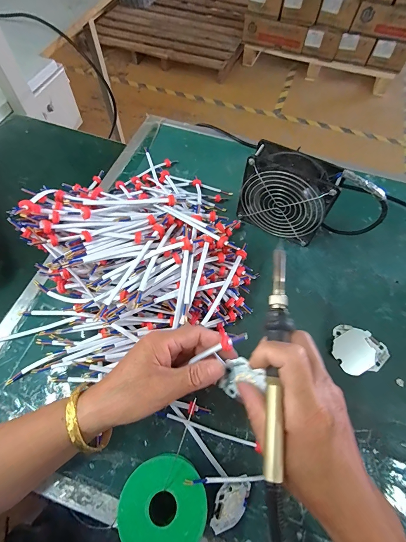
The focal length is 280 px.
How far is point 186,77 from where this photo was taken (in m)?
2.004

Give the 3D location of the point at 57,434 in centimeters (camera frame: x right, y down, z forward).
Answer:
(-11.9, 13.4, 23.2)

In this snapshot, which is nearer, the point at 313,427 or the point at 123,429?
the point at 313,427

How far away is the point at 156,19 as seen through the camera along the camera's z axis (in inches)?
85.99

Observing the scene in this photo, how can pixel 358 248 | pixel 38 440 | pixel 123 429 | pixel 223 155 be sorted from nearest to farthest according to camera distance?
pixel 38 440 < pixel 123 429 < pixel 358 248 < pixel 223 155

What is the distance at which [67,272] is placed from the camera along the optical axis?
1.038 feet

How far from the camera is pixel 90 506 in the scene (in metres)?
0.275

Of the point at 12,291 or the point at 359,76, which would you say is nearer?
the point at 12,291

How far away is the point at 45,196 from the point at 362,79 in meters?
2.445

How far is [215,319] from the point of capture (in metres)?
0.355

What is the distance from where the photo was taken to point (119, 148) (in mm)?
528

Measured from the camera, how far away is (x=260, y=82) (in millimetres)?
1986

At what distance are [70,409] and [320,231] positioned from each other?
40.2 centimetres

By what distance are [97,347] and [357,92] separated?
2375 mm

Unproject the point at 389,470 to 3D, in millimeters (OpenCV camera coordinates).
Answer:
(192, 206, 293)

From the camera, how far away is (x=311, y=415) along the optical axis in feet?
0.599

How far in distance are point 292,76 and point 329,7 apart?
0.397 metres

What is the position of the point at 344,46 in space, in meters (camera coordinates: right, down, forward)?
(0.908, -1.437, 1.820)

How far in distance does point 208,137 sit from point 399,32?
195.4 centimetres

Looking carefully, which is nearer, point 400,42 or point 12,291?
point 12,291

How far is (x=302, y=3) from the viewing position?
1.722 meters

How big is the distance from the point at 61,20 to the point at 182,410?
1.103 meters

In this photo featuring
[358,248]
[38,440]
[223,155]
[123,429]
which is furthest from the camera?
[223,155]
